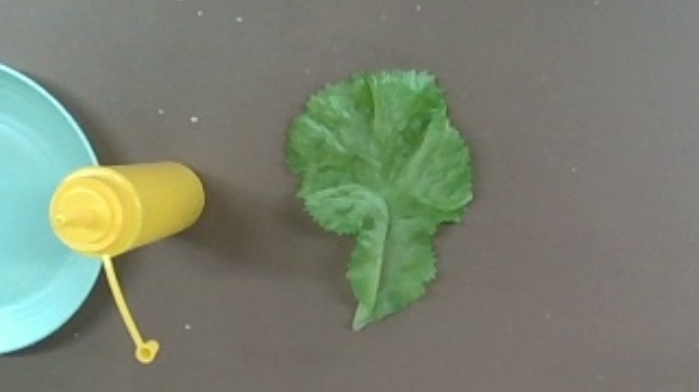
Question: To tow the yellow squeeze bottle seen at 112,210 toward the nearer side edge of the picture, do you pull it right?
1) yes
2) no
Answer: 2

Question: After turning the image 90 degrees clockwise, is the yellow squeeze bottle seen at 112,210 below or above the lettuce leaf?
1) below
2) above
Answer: 2

